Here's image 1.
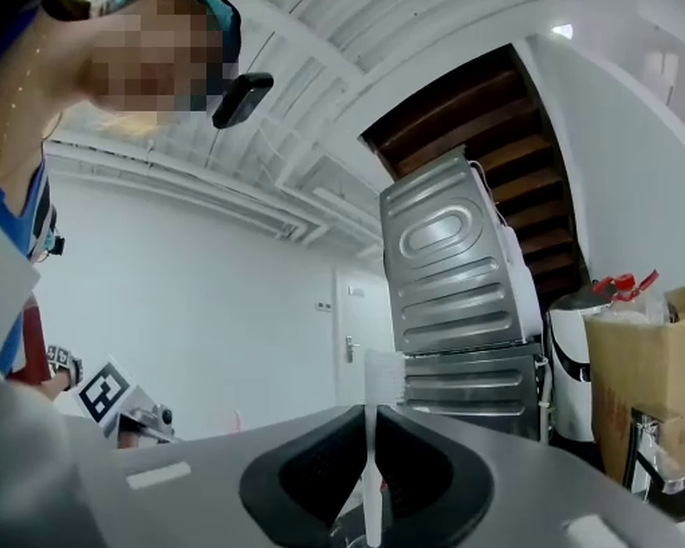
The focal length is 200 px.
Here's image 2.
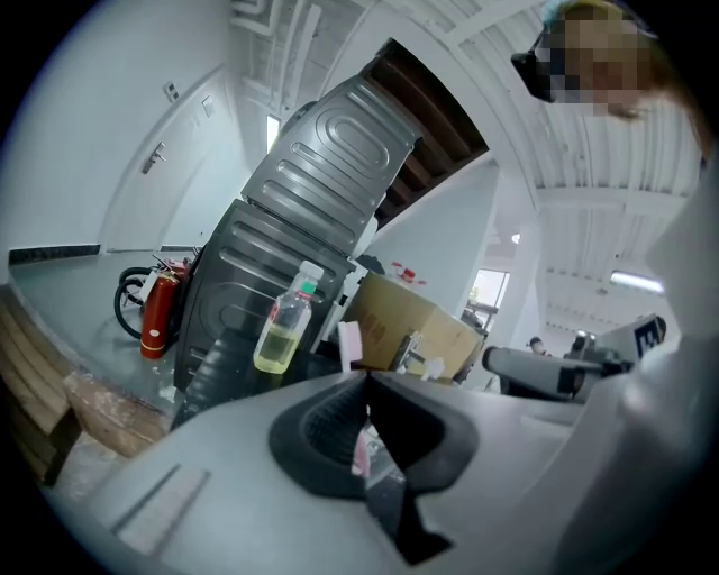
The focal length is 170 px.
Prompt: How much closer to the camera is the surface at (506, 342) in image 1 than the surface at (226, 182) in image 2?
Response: 1.85 metres

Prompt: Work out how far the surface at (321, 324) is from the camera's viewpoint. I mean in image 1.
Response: 2.30 metres

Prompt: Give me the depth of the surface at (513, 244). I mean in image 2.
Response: 1.97 metres

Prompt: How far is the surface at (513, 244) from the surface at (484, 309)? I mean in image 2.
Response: 1.62 metres

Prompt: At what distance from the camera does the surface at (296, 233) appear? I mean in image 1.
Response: 2.30 metres

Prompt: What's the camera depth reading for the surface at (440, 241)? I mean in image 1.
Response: 0.72 metres

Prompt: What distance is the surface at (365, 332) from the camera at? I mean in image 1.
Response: 2.68 metres

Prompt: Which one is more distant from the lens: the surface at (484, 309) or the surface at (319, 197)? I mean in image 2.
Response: The surface at (484, 309)

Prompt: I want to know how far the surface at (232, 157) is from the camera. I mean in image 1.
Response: 1.73 metres

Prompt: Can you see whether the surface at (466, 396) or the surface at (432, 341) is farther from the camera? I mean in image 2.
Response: The surface at (432, 341)

